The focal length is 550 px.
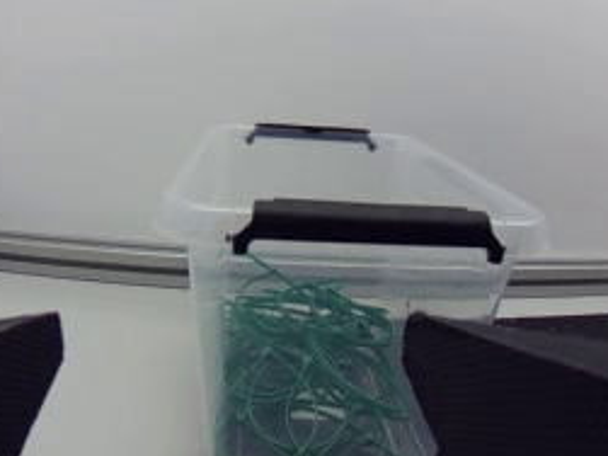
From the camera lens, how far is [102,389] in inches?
15.65

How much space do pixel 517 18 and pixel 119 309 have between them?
559 millimetres

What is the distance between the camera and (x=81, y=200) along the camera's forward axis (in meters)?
0.608

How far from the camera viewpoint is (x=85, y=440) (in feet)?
1.107

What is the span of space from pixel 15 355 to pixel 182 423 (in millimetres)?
322

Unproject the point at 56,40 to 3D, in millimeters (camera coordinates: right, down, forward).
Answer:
(-277, -211, 550)

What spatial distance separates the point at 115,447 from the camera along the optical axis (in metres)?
0.336

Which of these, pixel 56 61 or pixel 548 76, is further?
pixel 548 76

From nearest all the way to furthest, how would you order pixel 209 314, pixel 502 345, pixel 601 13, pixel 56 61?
1. pixel 502 345
2. pixel 209 314
3. pixel 56 61
4. pixel 601 13

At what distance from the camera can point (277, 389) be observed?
27.3 centimetres

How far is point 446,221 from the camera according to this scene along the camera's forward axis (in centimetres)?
23.3

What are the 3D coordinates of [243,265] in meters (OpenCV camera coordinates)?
(-0.027, 0.017, 0.244)

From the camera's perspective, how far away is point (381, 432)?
0.294 meters

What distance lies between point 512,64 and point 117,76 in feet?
1.522

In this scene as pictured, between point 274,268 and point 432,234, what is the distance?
71mm

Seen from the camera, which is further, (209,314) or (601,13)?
(601,13)

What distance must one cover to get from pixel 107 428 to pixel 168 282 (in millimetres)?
261

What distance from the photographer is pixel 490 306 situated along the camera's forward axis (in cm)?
25.7

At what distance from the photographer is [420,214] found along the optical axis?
9.26 inches

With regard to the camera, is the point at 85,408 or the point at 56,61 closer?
the point at 85,408

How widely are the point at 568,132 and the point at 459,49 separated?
185mm

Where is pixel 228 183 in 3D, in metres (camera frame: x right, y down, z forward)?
(-0.068, -0.041, 0.494)

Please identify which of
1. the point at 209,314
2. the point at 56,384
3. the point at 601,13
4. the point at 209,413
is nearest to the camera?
the point at 209,314
